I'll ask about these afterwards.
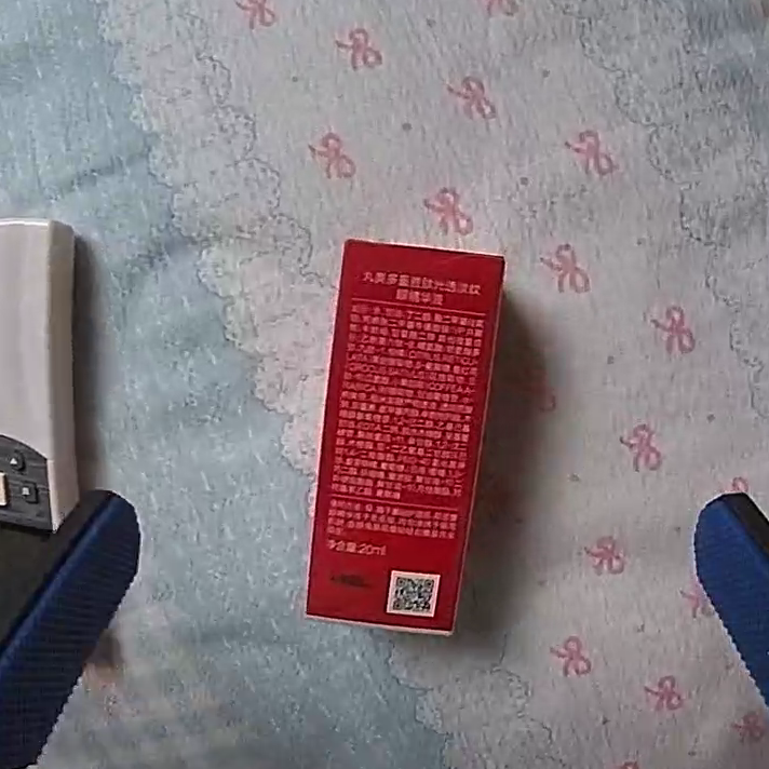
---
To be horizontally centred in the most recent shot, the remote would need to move right.
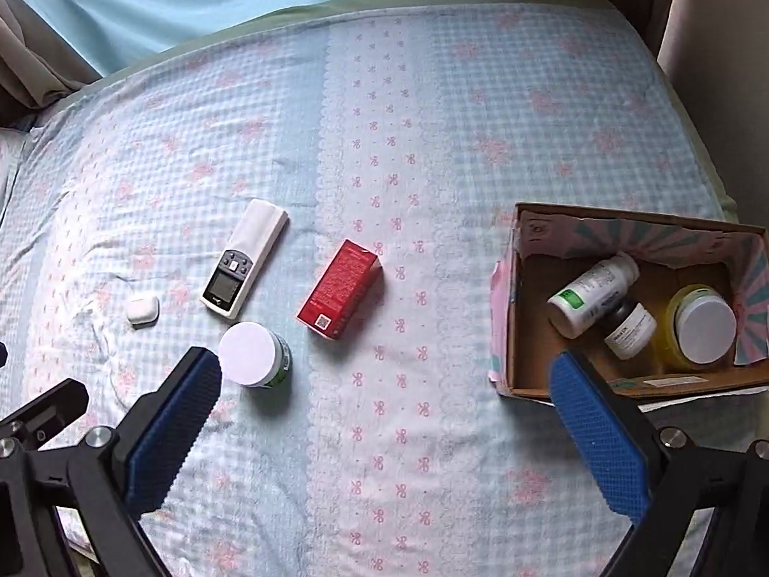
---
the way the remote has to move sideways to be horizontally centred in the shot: right.
